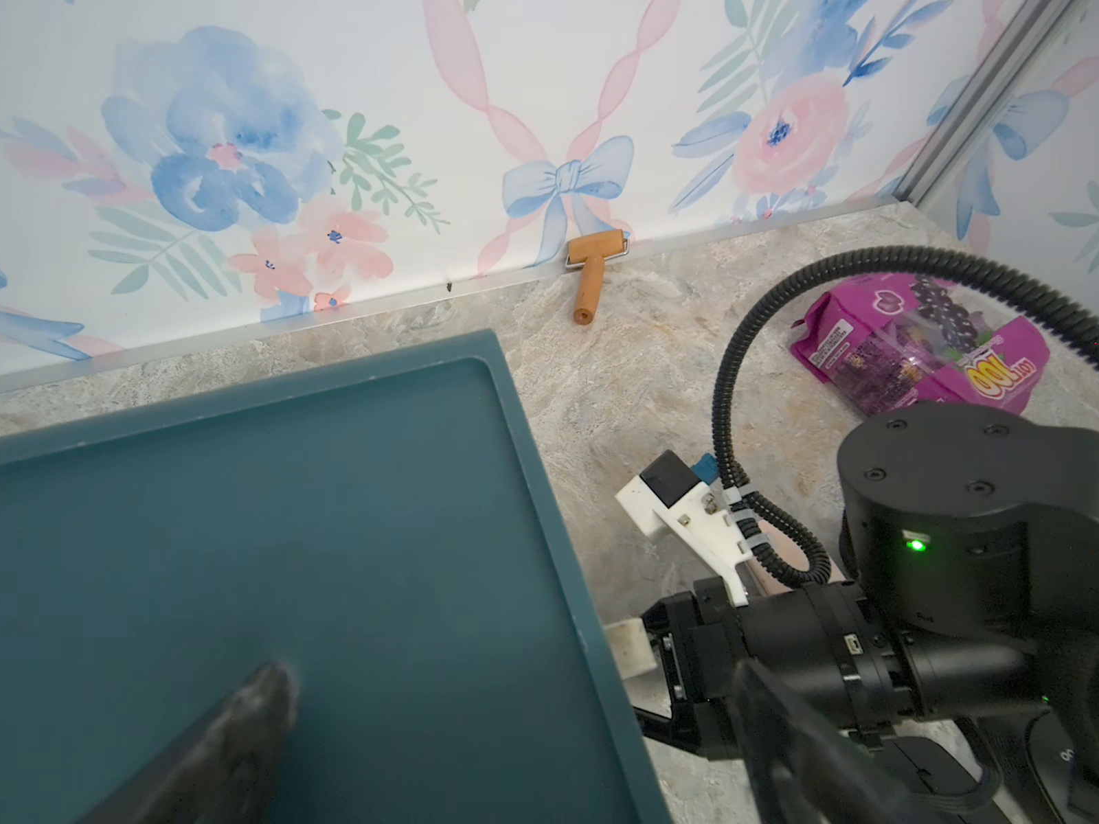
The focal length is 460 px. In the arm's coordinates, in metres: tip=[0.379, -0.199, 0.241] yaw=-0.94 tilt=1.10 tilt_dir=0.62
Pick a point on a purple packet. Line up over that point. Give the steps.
Purple packet: at (896, 341)
Spot straight below the gripper: (514, 684)
Offset right in the image ≈ 0.311 m
Offset up in the image ≈ 0.251 m
Image right, in the arm's axes = (cos(yaw), sin(yaw)) = (cos(-0.94), sin(-0.94)) = (0.590, -0.808)
Image up, in the arm's axes = (-sin(yaw), cos(yaw)) = (0.808, 0.590)
Move = offset right × image right + offset up × image up = 0.311 × (0.590, -0.808) + 0.251 × (0.808, 0.590) = (0.386, -0.103) m
Target = tip + move = (0.379, -0.199) + (0.386, -0.103) = (0.765, -0.302) m
Length of the move = √(0.386² + (-0.103)²) = 0.400 m
Lined up before moving (within 0.02 m)? 0.400 ≥ 0.02, so no
